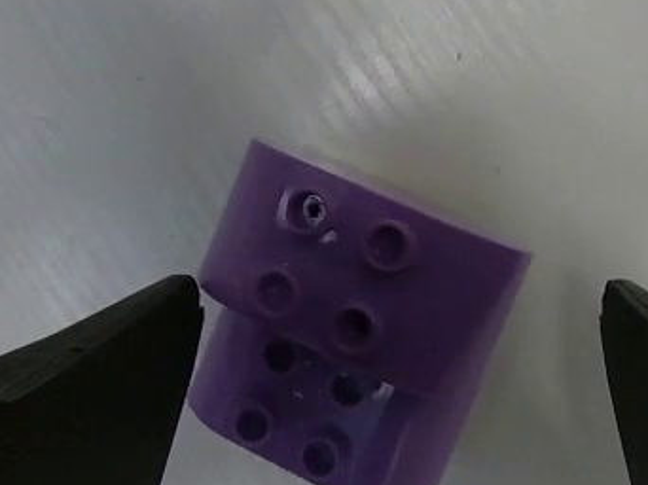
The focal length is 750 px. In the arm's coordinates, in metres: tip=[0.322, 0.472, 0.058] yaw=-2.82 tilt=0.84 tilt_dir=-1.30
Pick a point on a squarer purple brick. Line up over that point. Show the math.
Squarer purple brick: at (364, 304)
Spot straight below the gripper: (397, 294)
Gap right in the image ≈ -0.006 m
Gap up in the image ≈ 0.001 m
Image right, in the arm's axes = (cos(yaw), sin(yaw)) = (cos(-2.82), sin(-2.82)) = (-0.949, -0.316)
Image up, in the arm's axes = (-sin(yaw), cos(yaw)) = (0.316, -0.949)
Move = gap right · image right + gap up · image up = -0.006 · (-0.949, -0.316) + 0.001 · (0.316, -0.949) = (0.006, 0.001) m
Goal = tip + move = (0.322, 0.472) + (0.006, 0.001) = (0.328, 0.473) m
Distance to move = √(0.006² + 0.001²) = 0.006 m
Lined up already (within 0.02 m)? 0.006 < 0.02, so yes
